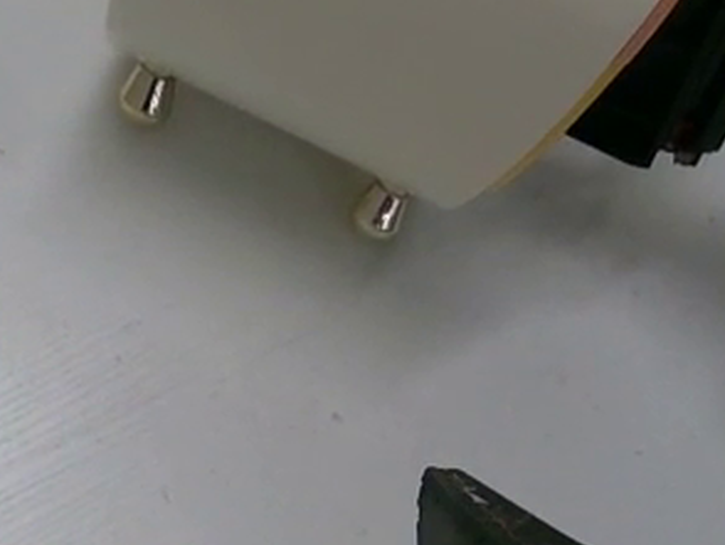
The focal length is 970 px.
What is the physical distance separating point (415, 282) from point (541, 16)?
200 millimetres

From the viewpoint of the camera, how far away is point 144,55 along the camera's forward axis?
1.291 ft

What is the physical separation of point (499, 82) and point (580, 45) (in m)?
0.03

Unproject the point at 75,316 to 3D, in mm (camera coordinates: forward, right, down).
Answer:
(408, -124, 19)

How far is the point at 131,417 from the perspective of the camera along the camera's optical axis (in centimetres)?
40.0

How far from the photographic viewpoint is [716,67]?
0.44 meters

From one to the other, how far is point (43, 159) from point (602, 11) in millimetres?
249

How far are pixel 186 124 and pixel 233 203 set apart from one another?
47 mm

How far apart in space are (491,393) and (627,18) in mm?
221

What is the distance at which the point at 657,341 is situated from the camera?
1.796ft

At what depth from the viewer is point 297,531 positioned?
0.41 metres

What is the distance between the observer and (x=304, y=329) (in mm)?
456

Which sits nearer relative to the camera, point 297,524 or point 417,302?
point 297,524

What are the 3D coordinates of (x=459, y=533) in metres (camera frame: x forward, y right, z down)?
(0.129, 0.013, 0.034)

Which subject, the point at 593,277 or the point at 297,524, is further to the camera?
the point at 593,277

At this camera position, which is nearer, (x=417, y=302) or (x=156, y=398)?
(x=156, y=398)

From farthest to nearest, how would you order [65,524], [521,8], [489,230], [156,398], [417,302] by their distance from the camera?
1. [489,230]
2. [417,302]
3. [156,398]
4. [65,524]
5. [521,8]

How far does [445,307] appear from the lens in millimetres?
496

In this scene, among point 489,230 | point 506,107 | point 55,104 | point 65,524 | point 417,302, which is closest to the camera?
point 506,107

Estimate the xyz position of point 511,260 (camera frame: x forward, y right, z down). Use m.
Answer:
(0.528, 0.075, -0.005)

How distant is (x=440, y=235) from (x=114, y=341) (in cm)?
18.4

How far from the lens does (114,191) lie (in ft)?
1.46

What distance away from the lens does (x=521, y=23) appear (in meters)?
0.32
